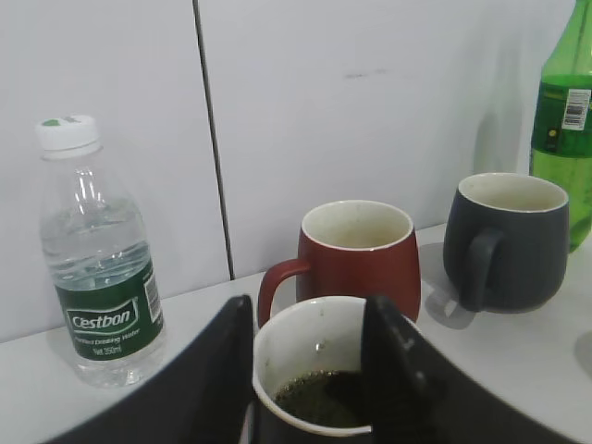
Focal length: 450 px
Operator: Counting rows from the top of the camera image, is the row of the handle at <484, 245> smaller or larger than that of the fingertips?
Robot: smaller
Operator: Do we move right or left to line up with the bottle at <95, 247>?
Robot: left
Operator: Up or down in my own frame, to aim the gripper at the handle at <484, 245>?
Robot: down
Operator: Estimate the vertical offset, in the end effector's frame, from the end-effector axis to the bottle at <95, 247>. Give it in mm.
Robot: down 45
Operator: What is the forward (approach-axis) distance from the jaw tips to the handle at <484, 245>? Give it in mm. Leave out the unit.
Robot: 185
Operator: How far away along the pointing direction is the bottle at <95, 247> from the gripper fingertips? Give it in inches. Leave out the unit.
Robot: 5.7
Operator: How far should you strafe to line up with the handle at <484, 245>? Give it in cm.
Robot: right 12.5
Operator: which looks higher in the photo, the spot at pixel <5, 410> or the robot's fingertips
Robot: the robot's fingertips
